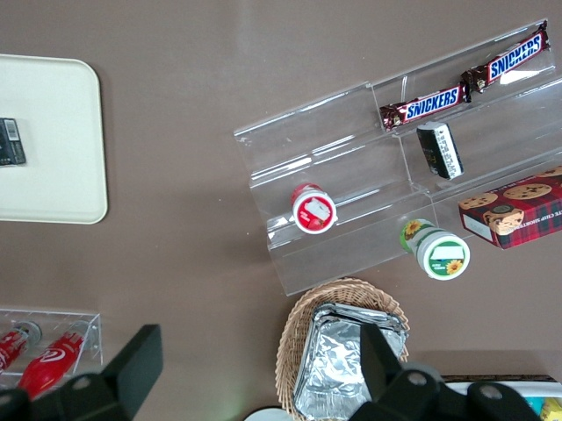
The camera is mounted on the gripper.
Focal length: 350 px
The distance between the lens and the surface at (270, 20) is 0.523 m.
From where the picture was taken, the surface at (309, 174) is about 0.575 m away.
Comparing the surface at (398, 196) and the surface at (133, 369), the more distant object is the surface at (398, 196).
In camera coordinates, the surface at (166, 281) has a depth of 0.624 m.
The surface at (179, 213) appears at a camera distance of 0.593 m.
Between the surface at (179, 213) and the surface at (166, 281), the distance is 0.130 m.
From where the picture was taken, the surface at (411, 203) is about 0.528 m away.
